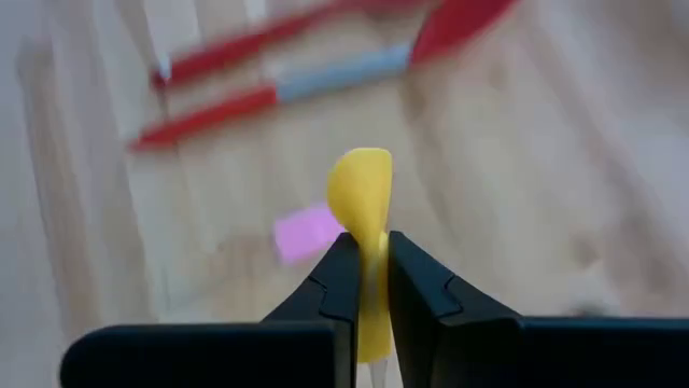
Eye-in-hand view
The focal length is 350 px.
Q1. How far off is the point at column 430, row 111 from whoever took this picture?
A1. about 27 centimeters

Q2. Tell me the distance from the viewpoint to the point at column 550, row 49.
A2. about 27 centimeters

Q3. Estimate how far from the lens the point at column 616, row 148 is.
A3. about 25 centimeters

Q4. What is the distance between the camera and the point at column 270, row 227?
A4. about 26 centimeters

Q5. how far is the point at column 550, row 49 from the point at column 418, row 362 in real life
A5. about 29 centimeters

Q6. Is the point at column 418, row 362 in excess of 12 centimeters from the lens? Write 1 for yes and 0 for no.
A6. 0

